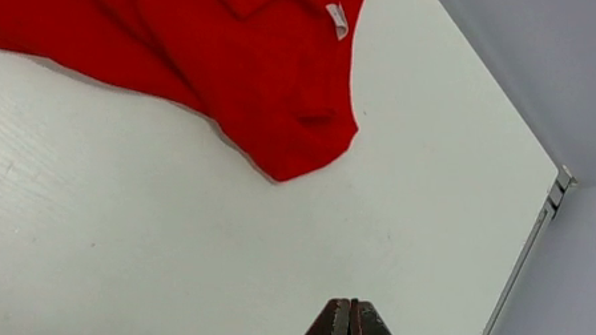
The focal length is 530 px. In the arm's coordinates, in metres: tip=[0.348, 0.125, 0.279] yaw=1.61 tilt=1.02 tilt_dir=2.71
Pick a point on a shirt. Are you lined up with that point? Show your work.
Shirt: at (233, 40)
Going straight down, the gripper lands at: (126, 270)
Offset right in the image ≈ 0.077 m
Offset up in the image ≈ 0.179 m
Image right, in the arm's axes = (cos(yaw), sin(yaw)) = (cos(1.61), sin(1.61)) = (-0.039, 0.999)
Image up, in the arm's axes = (-sin(yaw), cos(yaw)) = (-0.999, -0.039)
Move = offset right × image right + offset up × image up = 0.077 × (-0.039, 0.999) + 0.179 × (-0.999, -0.039) = (-0.182, 0.070) m
Target = tip + move = (0.348, 0.125) + (-0.182, 0.070) = (0.166, 0.195) m
Length of the move = √((-0.182)² + 0.070²) = 0.195 m
Lined up (within 0.02 m)? 0.195 ≥ 0.02, so no
